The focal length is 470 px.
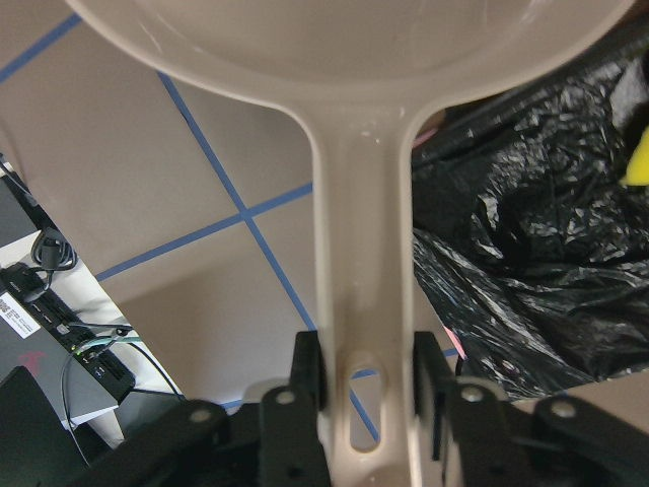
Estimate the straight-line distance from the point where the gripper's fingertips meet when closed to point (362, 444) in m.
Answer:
0.041

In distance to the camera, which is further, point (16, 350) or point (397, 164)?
point (16, 350)

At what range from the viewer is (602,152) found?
375 mm

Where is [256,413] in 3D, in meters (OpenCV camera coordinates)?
(-0.017, 0.039, 0.107)

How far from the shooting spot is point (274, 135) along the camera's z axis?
1.536 feet

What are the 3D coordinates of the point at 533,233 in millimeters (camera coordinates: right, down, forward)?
(171, -7, 403)

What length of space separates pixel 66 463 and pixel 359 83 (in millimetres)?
832

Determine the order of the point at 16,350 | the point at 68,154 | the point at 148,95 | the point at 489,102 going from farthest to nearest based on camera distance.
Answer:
the point at 16,350
the point at 68,154
the point at 148,95
the point at 489,102

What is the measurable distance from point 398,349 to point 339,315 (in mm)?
22

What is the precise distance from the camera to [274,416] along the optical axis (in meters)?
0.103

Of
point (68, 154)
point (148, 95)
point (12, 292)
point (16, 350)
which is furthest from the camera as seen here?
point (16, 350)

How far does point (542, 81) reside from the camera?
0.372m

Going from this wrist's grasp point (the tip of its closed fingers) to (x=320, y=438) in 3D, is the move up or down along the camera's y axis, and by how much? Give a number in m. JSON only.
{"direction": "down", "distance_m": 0.023}

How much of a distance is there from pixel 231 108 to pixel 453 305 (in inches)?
11.02

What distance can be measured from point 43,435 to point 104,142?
1.589ft

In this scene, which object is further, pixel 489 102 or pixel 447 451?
pixel 489 102

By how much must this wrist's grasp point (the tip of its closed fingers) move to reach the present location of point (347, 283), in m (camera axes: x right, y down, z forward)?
(-0.007, -0.025, 0.001)

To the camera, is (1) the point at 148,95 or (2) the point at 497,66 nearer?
(2) the point at 497,66

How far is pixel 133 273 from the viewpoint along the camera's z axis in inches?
23.12

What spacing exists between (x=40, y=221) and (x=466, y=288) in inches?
22.40

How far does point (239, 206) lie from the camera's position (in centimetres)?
51.2

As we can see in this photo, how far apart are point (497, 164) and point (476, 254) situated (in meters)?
0.077

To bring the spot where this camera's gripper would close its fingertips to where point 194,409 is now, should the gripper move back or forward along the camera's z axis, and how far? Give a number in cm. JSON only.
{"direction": "back", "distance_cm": 5.5}

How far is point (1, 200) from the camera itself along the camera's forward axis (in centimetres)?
64.1

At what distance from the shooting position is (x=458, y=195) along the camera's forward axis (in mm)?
404

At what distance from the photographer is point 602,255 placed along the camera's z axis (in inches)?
15.53

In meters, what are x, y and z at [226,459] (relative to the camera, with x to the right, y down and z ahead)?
(-0.023, 0.046, 0.100)
